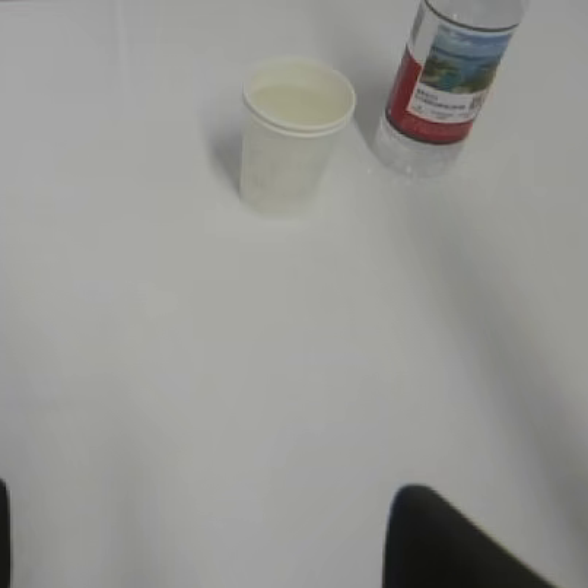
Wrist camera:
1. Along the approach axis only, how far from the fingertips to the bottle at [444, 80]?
15.5 inches.
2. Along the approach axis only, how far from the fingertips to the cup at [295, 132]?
13.6 inches.
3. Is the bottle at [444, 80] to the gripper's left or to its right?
Right.
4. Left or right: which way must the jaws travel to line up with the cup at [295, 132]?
Right.
